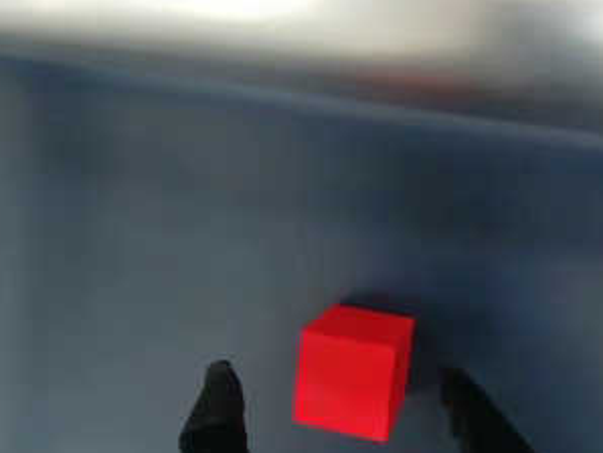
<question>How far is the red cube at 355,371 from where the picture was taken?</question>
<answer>12.8 centimetres</answer>
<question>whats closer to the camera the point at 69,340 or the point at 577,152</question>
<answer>The point at 577,152</answer>
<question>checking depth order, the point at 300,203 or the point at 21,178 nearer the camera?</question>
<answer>The point at 300,203</answer>
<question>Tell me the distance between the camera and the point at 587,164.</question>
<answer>12.6 centimetres</answer>
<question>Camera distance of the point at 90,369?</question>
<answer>20.1 centimetres</answer>
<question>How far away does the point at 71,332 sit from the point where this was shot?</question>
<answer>20.3 centimetres</answer>
